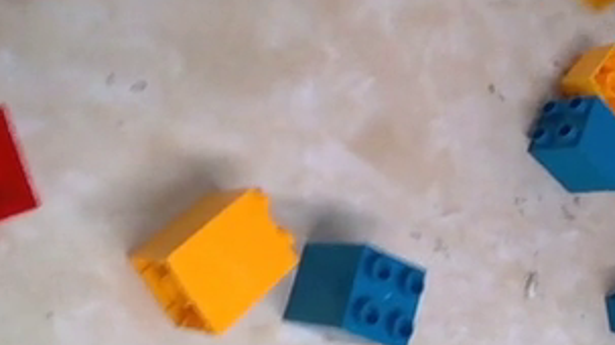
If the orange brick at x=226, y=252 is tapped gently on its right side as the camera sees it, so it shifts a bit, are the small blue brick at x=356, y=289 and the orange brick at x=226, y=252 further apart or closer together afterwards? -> further apart
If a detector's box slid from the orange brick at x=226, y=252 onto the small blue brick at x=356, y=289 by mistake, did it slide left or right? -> right
